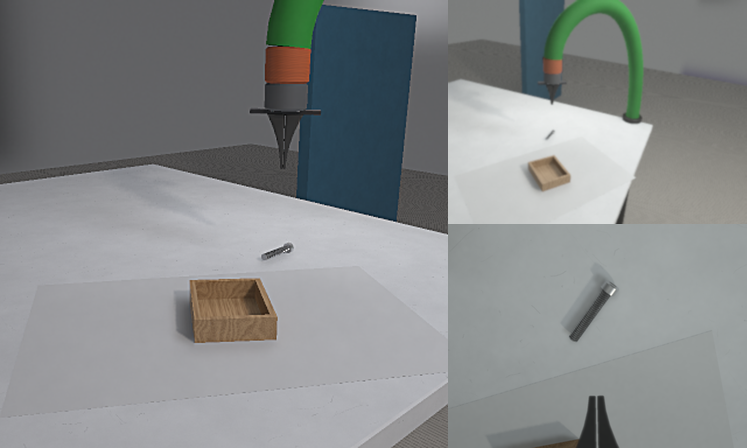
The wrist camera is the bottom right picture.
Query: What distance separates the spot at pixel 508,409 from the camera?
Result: 0.316 meters
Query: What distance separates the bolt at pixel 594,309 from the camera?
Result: 0.259 meters
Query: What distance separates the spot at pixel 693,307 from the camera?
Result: 0.270 meters
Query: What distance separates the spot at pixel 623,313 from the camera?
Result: 0.272 meters
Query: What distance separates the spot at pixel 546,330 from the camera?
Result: 0.279 meters
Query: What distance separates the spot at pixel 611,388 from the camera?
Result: 0.306 meters
